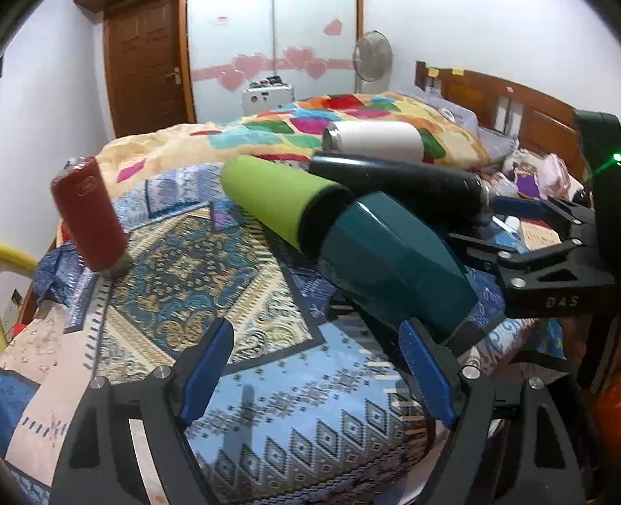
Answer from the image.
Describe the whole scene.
Several bottles and cups, in red, white, black, lime green and dark teal, are on or above a patchwork-patterned cloth in a bedroom. Black gripper jaws with blue pads reach in from the bottom, and another black robotic arm is at the right. Behind them are a colourful bedspread, a wooden headboard, a small fan and a pale wardrobe decorated with pink hearts.
please estimate depth for the green cup @ (275, 204)
I need it in mm. Leave out the unit.
206
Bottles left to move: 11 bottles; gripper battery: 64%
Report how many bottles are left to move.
11 bottles
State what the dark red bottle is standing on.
The dark red bottle is standing on a patterned patchwork cloth.
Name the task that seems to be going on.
Handling or sorting bottles and cups
In this image, is the white flask @ (374, 139) over 700 mm away from the camera? (Y/N)
N
